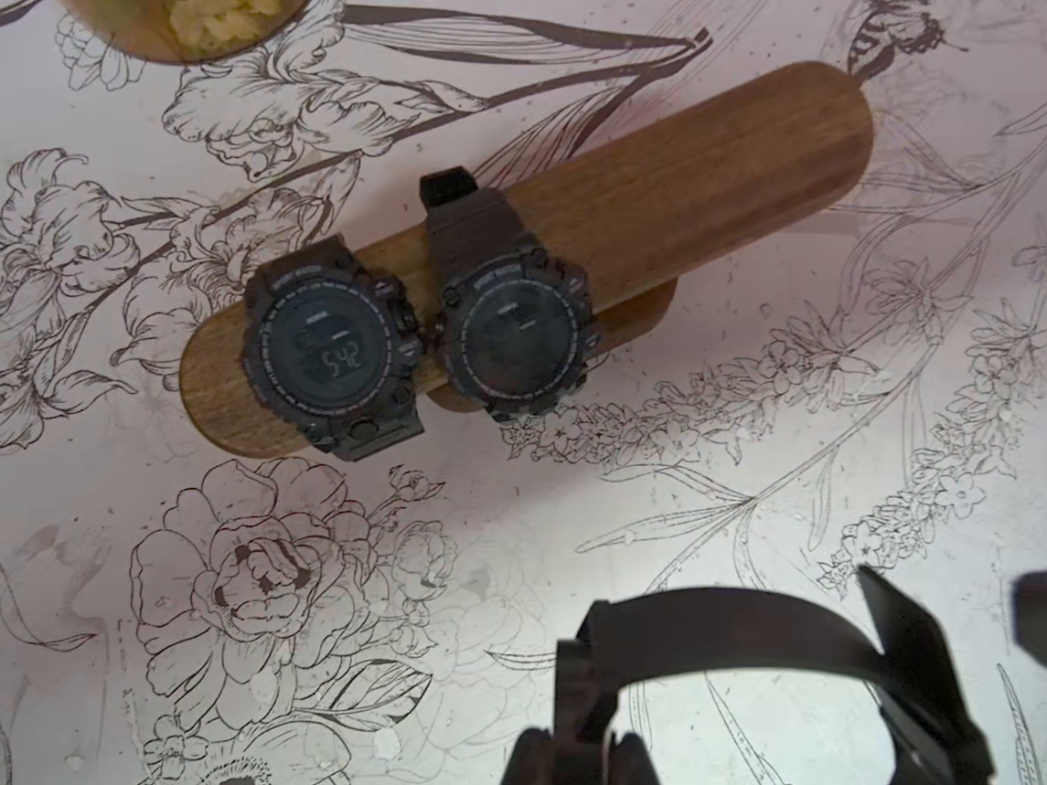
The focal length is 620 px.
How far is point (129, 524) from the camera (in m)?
0.272
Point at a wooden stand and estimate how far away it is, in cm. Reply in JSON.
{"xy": [750, 161], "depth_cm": 21.7}
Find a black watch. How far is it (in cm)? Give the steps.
Position in the image: (335, 340)
Opposite edges: (252, 385), (415, 319)
Size in the image = √((415 - 252)² + (385 - 319)²) = 176 px
True size ≈ 5.1 cm
Depth = focal length · true size / size in the image = 620 · 5.1 / 176 = 18.0 cm
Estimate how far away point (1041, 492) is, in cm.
28.6
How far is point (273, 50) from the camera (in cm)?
31.4
